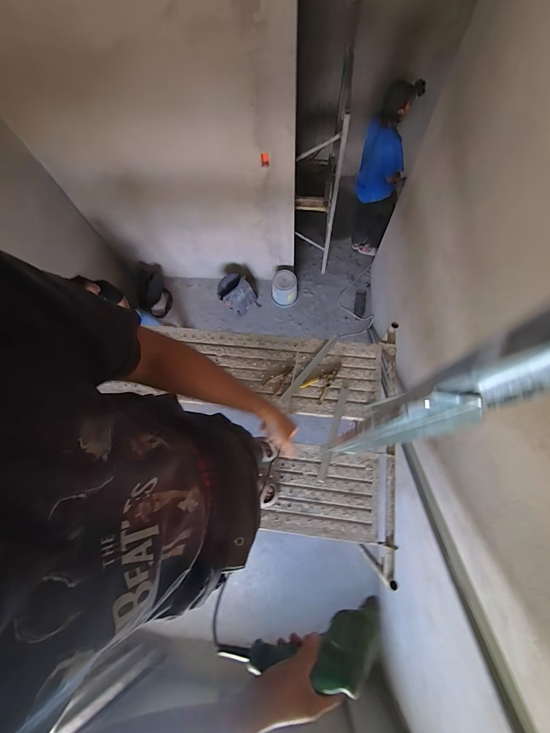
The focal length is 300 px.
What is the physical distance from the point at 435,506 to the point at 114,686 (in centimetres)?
169.0

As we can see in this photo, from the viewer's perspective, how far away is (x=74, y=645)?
8.60 inches

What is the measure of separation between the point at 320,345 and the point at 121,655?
1352 millimetres

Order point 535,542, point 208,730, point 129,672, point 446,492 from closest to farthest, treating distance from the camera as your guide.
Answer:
point 208,730
point 129,672
point 535,542
point 446,492

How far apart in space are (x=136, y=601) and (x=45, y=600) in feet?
0.301

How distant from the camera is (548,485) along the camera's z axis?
1.140 meters

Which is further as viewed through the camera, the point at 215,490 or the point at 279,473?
the point at 279,473

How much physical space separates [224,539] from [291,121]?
2.705 metres

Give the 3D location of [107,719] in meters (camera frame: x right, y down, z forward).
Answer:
(-0.221, 0.469, 0.379)

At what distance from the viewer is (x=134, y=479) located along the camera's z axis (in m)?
0.300

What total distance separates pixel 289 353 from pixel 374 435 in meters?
0.579

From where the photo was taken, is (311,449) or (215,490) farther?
(311,449)

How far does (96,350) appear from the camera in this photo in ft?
0.978

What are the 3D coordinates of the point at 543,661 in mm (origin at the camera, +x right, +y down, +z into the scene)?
(913, 1010, 966)

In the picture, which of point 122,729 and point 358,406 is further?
point 358,406

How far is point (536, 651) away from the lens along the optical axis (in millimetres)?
992

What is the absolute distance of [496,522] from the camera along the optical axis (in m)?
1.287

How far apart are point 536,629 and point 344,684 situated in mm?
1150

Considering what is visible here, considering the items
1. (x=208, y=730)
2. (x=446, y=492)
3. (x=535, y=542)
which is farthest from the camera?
(x=446, y=492)

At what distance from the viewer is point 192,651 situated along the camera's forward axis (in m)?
0.456

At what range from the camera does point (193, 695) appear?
0.403 metres

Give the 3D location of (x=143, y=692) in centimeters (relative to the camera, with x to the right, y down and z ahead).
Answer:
(-18.5, 46.5, 40.8)

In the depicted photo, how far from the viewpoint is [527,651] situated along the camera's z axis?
1.019 metres
